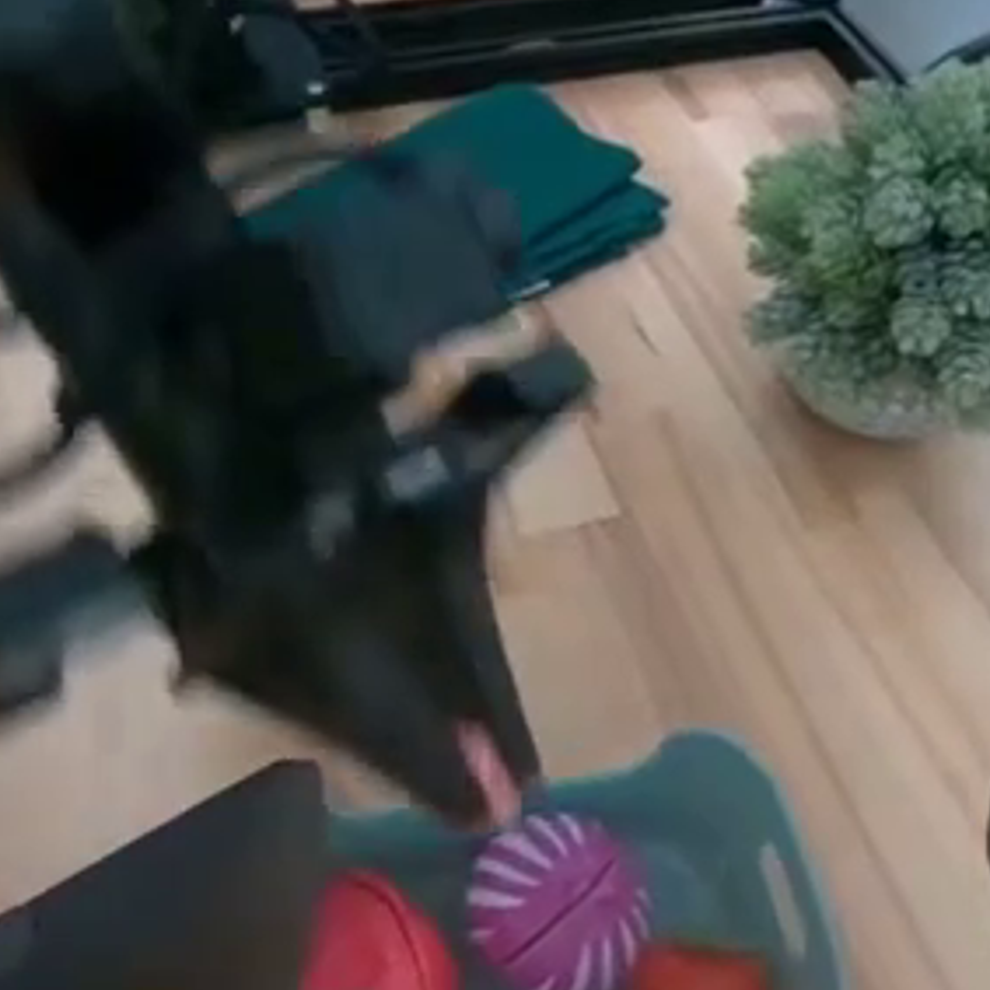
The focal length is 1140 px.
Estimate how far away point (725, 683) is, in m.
0.415
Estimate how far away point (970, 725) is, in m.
0.412
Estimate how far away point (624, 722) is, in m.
0.402
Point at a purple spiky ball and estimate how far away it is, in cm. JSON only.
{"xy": [561, 907], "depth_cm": 31.7}
